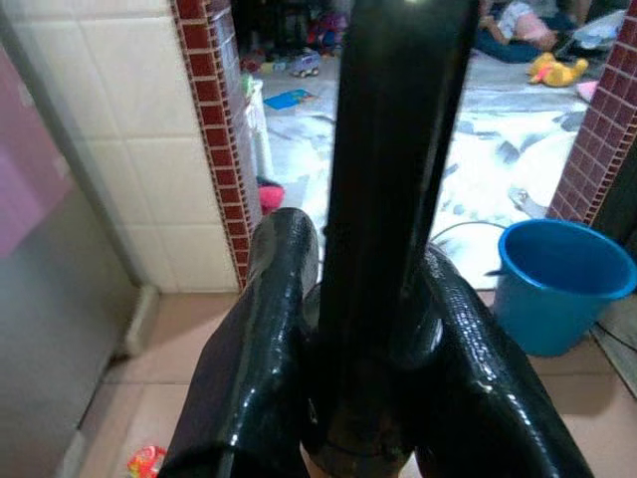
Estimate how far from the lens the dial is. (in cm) Can't see any dial.
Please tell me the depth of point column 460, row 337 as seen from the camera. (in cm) 6cm.
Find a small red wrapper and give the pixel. column 147, row 460
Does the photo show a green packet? Nope.
